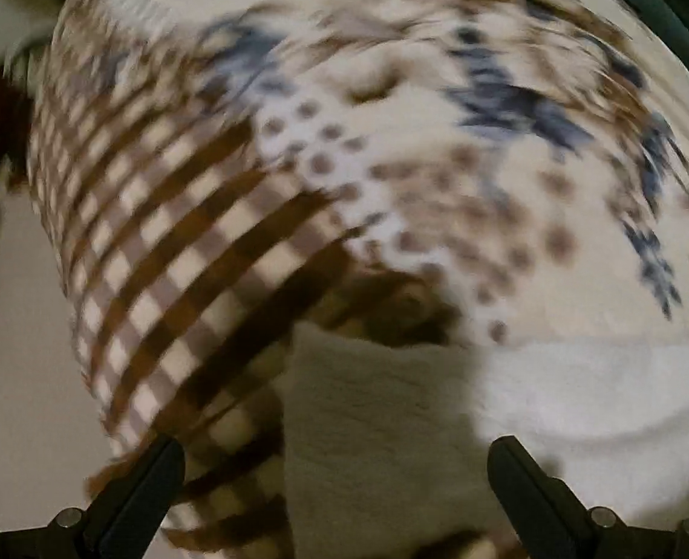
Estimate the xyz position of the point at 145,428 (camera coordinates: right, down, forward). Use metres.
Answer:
(-0.079, 0.057, 0.122)

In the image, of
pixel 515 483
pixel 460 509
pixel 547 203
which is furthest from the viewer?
pixel 547 203

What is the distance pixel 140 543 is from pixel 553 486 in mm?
105

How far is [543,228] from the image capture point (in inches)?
5.98

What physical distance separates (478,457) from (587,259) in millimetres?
106

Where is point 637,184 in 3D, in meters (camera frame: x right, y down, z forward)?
(0.174, -0.065, 0.164)

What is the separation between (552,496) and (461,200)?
121 mm

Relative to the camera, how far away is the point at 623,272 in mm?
150

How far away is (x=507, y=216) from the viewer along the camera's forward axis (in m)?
0.152

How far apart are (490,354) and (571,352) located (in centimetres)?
4.2

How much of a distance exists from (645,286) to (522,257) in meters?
0.083

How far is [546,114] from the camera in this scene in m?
0.170

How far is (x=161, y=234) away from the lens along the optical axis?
0.140 m

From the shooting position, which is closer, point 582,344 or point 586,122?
point 582,344

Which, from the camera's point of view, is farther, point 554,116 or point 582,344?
point 554,116

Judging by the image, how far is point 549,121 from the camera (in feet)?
0.554

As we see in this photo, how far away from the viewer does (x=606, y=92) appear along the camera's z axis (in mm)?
184

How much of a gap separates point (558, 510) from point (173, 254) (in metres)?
0.154

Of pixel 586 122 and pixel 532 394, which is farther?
pixel 586 122

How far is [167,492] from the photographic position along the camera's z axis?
0.083 m

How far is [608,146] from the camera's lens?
0.169 meters

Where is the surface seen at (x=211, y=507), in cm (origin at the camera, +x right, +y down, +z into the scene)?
(-5.1, 8.4, 11.3)

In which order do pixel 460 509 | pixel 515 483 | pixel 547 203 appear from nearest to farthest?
pixel 515 483 < pixel 460 509 < pixel 547 203
